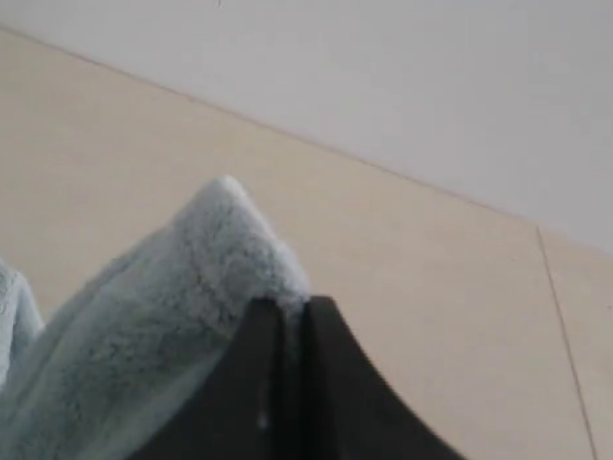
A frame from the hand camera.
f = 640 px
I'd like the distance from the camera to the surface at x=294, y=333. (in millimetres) about 108 millimeters
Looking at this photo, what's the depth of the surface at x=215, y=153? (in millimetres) about 530 millimeters
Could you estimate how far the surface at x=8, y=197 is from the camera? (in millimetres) about 429 millimeters
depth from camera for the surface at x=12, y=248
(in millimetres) about 410 millimeters
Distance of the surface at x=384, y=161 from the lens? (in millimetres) about 603 millimeters
